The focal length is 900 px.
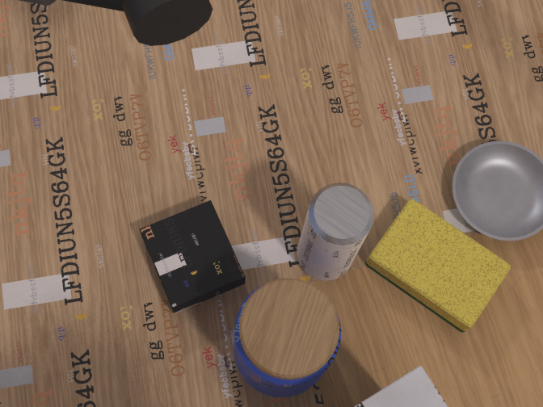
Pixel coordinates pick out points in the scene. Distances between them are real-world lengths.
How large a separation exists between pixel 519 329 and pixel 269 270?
0.782 ft

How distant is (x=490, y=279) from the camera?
2.697ft

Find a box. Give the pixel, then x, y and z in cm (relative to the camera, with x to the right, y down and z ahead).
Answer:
(192, 256), at (-7.2, 4.8, 81.8)

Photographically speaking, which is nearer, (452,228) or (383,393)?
(383,393)

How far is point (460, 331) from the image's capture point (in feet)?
2.733

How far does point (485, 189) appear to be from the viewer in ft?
2.874

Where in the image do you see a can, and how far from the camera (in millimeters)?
(334, 230), 720 millimeters

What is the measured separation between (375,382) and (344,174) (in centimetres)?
20.2

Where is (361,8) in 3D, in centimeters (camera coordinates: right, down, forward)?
(9.3, -20.2, 93.6)

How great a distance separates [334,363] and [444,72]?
318 mm

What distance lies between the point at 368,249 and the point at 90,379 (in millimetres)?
284

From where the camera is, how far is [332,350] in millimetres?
703

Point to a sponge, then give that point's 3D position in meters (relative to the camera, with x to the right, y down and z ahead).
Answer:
[438,266], at (0.152, 0.057, 0.824)

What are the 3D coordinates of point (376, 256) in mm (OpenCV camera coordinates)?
(95, 48, 824)

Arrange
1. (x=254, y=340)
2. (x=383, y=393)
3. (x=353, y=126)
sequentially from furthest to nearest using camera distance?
(x=353, y=126) → (x=254, y=340) → (x=383, y=393)

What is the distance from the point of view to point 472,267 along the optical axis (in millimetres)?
825

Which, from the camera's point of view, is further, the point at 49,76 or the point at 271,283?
the point at 49,76

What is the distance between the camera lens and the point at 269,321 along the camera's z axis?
2.321 feet

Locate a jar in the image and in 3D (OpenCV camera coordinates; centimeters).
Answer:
[285, 337], at (1.1, 10.5, 70.4)

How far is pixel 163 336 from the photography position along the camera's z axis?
0.822 meters

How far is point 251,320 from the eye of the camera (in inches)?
27.83
